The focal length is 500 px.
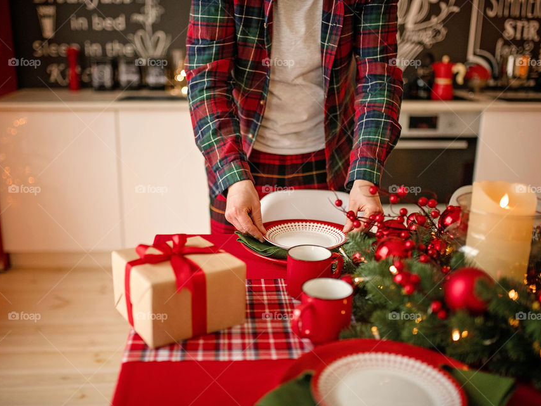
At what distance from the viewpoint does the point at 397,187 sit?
2.51m

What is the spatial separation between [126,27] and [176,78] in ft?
1.32

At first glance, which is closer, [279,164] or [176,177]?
[279,164]

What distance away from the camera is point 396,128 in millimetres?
1270

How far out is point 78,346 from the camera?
188cm

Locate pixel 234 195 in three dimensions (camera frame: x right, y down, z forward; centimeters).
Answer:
(-8, -2, 107)

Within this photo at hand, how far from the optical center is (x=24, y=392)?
1.62 m

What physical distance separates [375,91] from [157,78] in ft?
5.50

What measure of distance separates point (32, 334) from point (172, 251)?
4.98ft

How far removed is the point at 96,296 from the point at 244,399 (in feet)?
6.12

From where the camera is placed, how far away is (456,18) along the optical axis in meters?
2.77

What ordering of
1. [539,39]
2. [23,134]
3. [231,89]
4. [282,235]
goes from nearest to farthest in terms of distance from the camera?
[282,235], [231,89], [23,134], [539,39]

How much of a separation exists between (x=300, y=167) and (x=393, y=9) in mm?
476

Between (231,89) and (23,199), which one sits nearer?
(231,89)

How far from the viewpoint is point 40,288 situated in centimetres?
236

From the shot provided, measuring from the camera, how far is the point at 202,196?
2.49m

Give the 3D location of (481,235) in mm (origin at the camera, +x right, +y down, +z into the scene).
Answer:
(285, 43, 684)

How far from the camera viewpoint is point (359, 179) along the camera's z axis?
113 cm

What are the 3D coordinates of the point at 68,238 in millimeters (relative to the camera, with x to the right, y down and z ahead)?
(-1020, 178, 2541)

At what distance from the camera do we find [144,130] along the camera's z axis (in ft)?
7.88

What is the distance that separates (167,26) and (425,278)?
245 centimetres

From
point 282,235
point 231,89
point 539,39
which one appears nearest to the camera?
point 282,235
